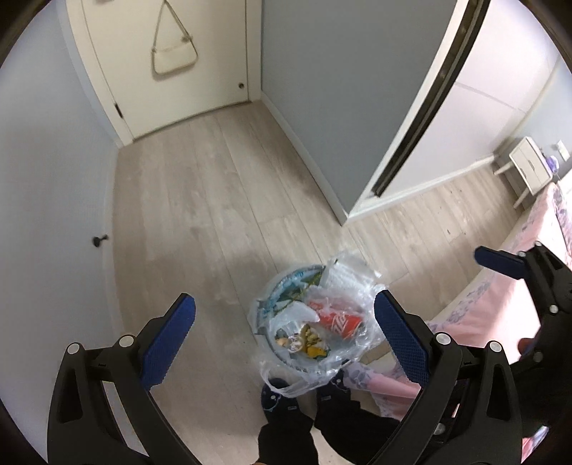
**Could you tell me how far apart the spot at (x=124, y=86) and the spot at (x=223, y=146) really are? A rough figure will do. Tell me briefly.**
Straight-line distance, the spot at (x=124, y=86) to the spot at (x=223, y=146): 685mm.

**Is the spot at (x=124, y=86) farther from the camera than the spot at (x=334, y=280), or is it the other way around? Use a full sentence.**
Of the spot at (x=124, y=86) and the spot at (x=334, y=280), the more distant from the viewpoint is the spot at (x=124, y=86).

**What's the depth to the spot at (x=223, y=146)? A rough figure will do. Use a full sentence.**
The camera sees the spot at (x=223, y=146) at a depth of 1052mm.

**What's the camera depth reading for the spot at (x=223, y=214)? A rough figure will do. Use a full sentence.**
The distance between the camera and the spot at (x=223, y=214) comes out to 890mm.

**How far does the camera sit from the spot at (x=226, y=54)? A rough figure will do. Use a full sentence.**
From where the picture was taken, the spot at (x=226, y=54) is about 871mm away.

